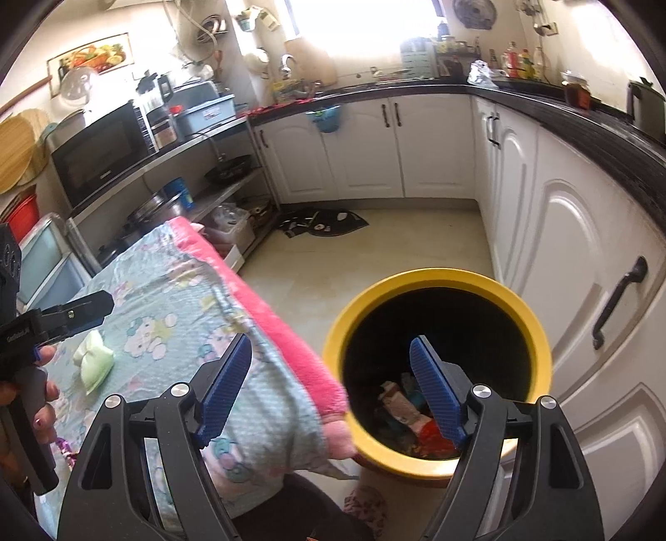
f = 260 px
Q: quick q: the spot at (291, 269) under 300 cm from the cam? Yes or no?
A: yes
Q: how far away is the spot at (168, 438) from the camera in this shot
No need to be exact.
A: 5 cm
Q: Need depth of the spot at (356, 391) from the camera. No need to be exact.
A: 32 cm
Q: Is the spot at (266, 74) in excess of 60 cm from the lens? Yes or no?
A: yes
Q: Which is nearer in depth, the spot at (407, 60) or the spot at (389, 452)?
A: the spot at (389, 452)
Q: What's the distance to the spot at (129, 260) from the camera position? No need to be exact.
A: 55 cm
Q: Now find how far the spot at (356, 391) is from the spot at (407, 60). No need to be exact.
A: 180 cm
